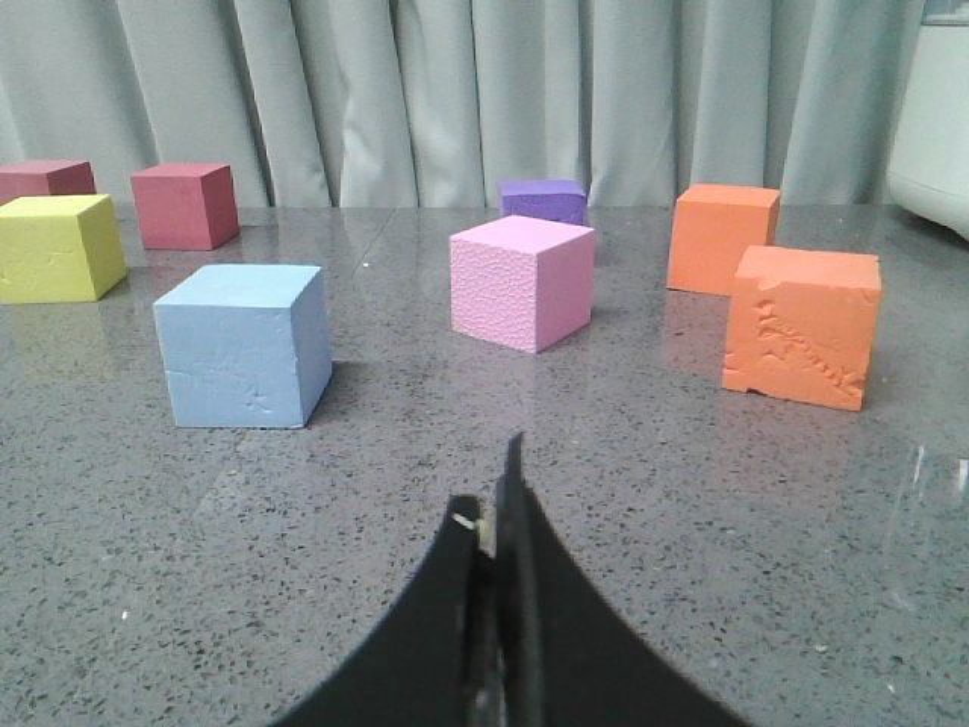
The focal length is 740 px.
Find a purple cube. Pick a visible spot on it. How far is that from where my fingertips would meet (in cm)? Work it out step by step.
Where the fingertips would meet: pixel (499, 550), depth ≈ 11.7 cm
Purple cube: pixel (556, 200), depth ≈ 53.3 cm
Ahead = object depth - fingertip depth = 53.3 - 11.7 = 41.6 cm
Right of the fingertips ≈ 5.2 cm
Down from the fingertips ≈ -13.6 cm
Straight-line distance = √(ahead² + right² + down²) = √(41.6² + 5.2² + (-13.6)²) = 44.1 cm
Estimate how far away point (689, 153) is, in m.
0.738
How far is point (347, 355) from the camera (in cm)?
41.9
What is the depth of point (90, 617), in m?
0.236
